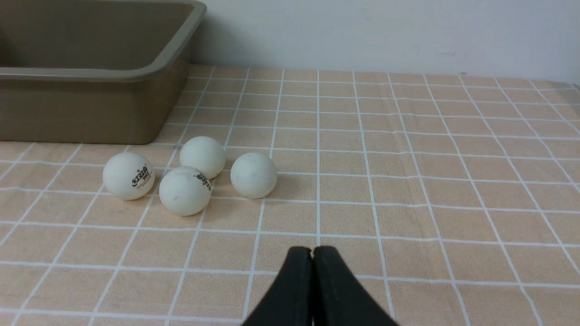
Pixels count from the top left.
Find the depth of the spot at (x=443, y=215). 348 mm.
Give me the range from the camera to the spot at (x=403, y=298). 282 mm.
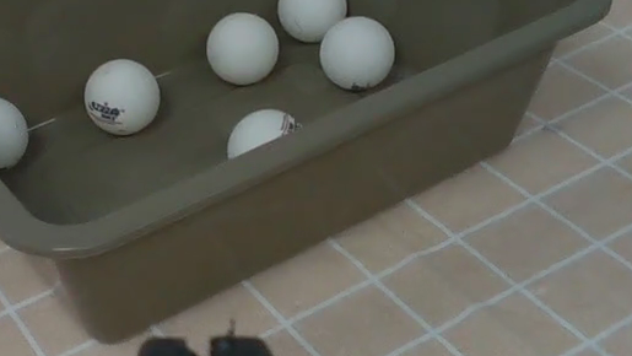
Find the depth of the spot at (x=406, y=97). 448 mm.
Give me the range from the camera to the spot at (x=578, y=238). 521 mm.
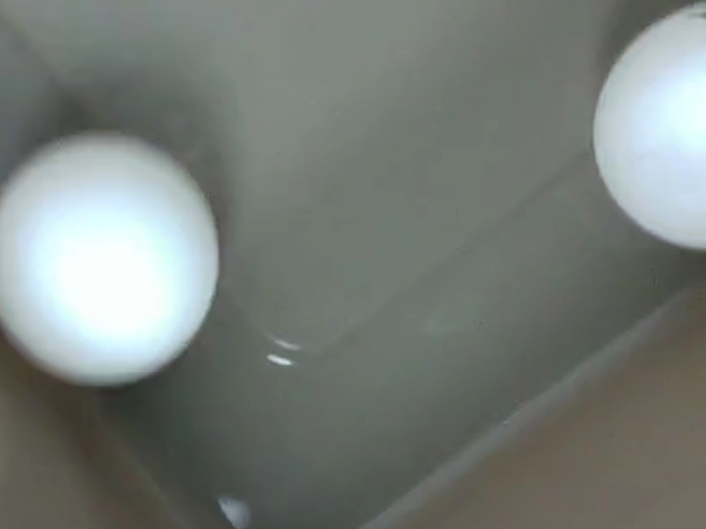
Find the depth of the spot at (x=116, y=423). 281 mm.
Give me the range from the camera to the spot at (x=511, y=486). 277 mm.
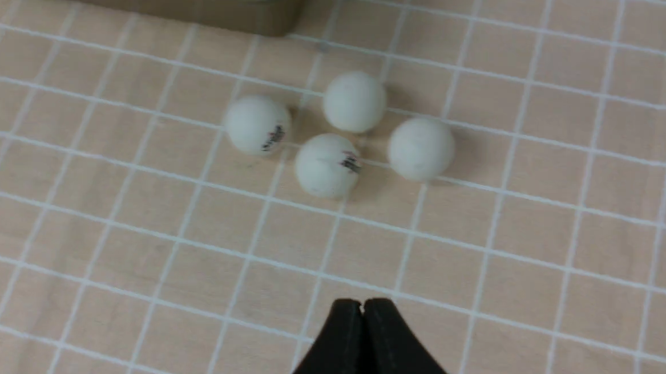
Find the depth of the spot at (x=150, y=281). 333 mm.
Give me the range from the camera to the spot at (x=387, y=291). 316 mm.
